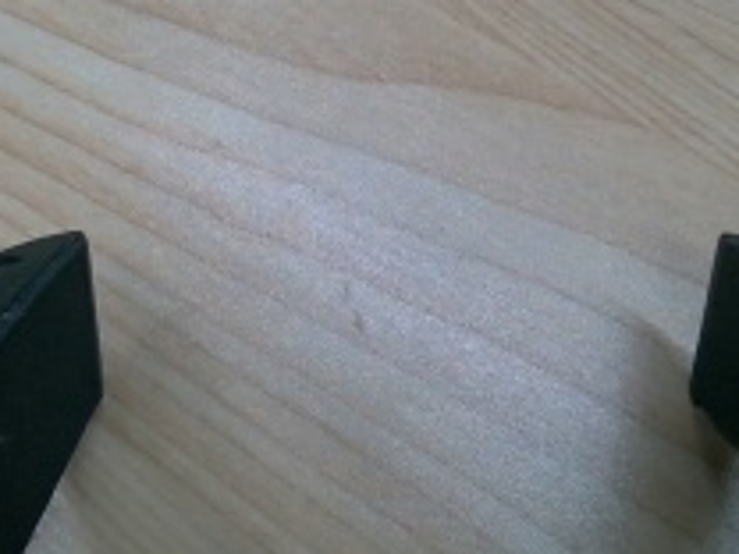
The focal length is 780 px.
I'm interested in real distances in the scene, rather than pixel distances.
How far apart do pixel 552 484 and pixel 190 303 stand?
5.3 centimetres

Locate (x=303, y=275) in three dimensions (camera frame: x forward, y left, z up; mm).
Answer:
(109, 9, 0)

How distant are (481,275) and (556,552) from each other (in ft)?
0.123

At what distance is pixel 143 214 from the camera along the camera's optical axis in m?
0.112

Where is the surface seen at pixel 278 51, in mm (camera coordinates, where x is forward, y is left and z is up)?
(125, 15, 37)

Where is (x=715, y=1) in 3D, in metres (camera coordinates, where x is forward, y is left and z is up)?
(0.134, -0.060, 0.048)

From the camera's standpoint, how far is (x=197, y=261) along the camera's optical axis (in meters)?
0.109

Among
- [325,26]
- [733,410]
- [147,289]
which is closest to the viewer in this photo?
[733,410]

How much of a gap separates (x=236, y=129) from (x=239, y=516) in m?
0.057

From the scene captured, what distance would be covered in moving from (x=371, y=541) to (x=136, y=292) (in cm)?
4.6

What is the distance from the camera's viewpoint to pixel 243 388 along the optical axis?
0.335 ft

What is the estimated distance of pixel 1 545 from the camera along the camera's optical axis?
6.7 centimetres

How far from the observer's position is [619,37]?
0.130 meters

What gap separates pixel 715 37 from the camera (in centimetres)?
13.1

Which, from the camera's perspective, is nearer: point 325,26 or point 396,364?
point 396,364

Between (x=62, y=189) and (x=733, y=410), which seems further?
(x=62, y=189)

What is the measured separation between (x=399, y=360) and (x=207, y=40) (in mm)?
62

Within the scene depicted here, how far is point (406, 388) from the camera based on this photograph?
103 millimetres

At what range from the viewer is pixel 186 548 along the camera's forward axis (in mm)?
94

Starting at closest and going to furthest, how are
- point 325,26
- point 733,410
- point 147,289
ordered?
point 733,410 < point 147,289 < point 325,26

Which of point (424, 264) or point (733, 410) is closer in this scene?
point (733, 410)

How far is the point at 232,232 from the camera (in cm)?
11.1

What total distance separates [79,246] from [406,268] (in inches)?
1.83
